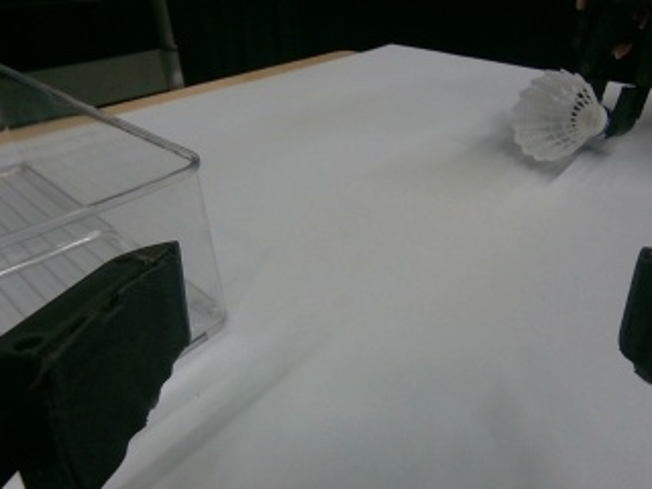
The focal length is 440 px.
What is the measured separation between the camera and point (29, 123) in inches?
11.23

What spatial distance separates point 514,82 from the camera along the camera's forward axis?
510 mm

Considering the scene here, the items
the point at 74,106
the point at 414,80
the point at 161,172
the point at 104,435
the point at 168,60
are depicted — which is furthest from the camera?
the point at 168,60

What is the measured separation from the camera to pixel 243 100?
1.536 feet

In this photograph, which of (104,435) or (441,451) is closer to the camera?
(104,435)

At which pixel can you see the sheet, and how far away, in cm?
(375, 243), 25.0 cm

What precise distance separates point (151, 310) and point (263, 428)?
0.322ft

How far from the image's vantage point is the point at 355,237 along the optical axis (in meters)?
0.256

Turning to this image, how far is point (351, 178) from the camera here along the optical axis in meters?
0.316

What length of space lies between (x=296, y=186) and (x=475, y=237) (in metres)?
0.126

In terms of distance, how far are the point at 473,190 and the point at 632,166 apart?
144 mm

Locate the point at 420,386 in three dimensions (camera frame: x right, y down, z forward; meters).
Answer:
(0.037, 0.056, 0.171)

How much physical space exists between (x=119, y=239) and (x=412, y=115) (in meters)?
0.333

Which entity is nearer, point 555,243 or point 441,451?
point 441,451

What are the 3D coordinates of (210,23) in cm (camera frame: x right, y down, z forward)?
(-40.3, -78.0, 159.1)

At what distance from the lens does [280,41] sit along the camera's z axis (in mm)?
1637

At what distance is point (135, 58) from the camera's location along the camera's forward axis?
5.292 feet

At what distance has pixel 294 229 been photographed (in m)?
0.266
